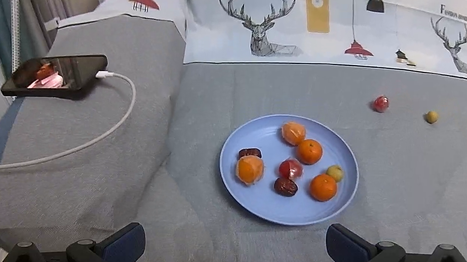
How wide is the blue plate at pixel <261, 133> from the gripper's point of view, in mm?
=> about 194 mm
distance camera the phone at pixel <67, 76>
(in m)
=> about 0.280 m
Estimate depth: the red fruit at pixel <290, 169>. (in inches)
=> about 14.5 in
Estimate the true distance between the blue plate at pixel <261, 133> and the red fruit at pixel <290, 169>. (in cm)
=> about 9.1 cm
